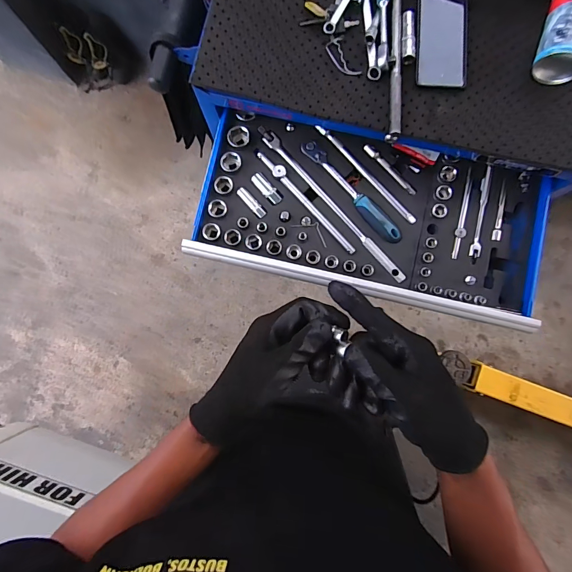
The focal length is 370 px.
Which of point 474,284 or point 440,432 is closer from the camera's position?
point 440,432

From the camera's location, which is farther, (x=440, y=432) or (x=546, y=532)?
(x=546, y=532)

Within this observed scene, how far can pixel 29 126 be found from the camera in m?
1.605

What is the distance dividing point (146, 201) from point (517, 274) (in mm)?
1417

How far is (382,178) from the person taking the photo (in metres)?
0.669

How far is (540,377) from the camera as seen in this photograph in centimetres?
154.8

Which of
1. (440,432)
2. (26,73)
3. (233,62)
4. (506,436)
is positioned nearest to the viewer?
(440,432)

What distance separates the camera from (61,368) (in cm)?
148.9

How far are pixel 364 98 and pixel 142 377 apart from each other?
4.407 feet

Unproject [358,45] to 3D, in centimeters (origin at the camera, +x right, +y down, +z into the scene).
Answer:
(11.8, -39.3, 59.9)

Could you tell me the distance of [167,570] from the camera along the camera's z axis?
0.245 meters

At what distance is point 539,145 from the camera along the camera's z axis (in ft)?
1.915

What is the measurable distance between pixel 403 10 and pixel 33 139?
5.401 ft

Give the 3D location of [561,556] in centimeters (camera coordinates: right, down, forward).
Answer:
(116.4, 114.6, 155.3)

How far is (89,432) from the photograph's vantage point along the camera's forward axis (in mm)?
1454

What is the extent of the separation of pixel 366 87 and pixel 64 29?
4.922 feet

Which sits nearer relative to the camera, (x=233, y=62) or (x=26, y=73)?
(x=233, y=62)

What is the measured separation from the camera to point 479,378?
1374 millimetres

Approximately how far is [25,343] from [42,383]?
0.178m

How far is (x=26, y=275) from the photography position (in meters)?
1.542

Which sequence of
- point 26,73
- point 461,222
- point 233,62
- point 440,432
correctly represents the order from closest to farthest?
point 440,432 < point 233,62 < point 461,222 < point 26,73

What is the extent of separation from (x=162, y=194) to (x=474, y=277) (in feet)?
4.378

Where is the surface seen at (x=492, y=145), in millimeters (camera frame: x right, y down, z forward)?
(327, -223, 583)
